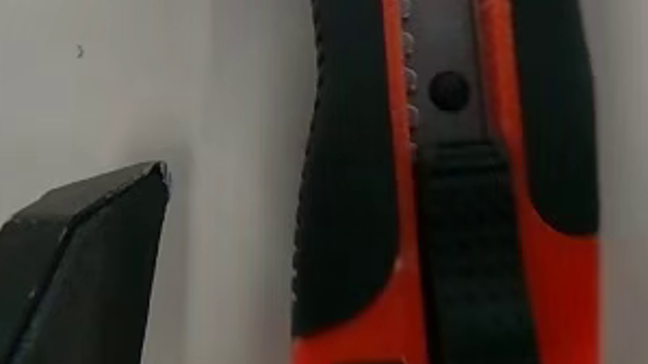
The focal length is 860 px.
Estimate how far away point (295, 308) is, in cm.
10.0
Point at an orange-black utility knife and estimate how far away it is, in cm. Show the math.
Location: (449, 211)
Endpoints: (313, 119), (594, 119)
Size in the image = 594 - 313 = 281 px
Actual size ~ 3.4 cm
Depth = focal length * actual size / size in the image = 860 * 3.4 / 281 = 10.4 cm
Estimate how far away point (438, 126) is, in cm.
10.3
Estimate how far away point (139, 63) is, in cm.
11.5
